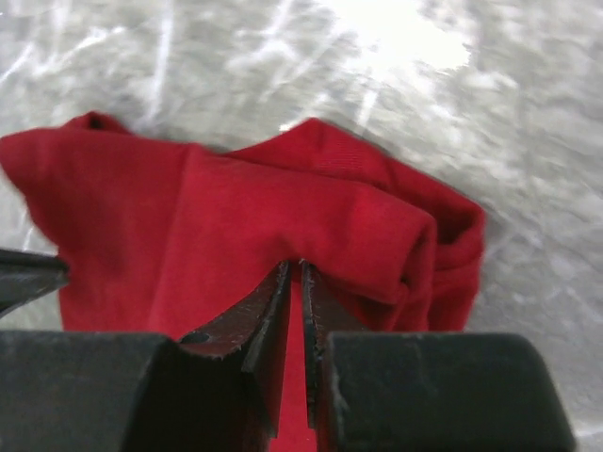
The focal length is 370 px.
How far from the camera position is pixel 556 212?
4.79 inches

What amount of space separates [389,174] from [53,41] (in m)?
0.22

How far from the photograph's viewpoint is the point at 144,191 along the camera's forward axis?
18.0 centimetres

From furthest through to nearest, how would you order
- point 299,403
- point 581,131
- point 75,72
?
point 75,72, point 299,403, point 581,131

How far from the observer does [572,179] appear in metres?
0.12

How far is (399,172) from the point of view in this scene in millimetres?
136

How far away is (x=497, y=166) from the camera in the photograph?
0.13m

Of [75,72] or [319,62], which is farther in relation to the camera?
[75,72]

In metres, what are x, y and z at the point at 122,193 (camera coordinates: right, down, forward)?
(-0.095, -0.015, 0.187)

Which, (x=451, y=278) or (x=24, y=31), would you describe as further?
(x=24, y=31)

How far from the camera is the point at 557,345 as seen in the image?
135 millimetres

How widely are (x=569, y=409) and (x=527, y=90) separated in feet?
0.37

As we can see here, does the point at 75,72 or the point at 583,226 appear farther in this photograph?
the point at 75,72

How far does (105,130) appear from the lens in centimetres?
20.7

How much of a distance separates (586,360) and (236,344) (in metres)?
0.13

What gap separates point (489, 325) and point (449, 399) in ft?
0.43

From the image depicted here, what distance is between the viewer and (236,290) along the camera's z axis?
0.508 feet

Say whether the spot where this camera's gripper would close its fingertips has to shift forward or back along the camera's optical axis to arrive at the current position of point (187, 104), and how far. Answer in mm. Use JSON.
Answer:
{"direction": "forward", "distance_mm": 34}

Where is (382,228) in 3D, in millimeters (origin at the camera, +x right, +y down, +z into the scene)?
(24, 1, 120)

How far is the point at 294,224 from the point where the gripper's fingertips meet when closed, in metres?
0.03

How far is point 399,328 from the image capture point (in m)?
0.14

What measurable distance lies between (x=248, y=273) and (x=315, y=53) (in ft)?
0.30

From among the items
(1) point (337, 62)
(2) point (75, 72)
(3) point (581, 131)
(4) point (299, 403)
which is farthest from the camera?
(2) point (75, 72)

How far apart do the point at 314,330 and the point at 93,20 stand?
210mm

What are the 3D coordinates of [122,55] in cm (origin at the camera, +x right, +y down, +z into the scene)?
(-9.9, -9.0, 19.5)

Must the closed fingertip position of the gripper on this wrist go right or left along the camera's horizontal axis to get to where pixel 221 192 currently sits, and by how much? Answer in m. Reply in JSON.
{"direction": "left", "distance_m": 0.030}

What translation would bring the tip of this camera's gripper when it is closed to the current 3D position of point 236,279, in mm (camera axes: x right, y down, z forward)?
(-25, 4, 4)
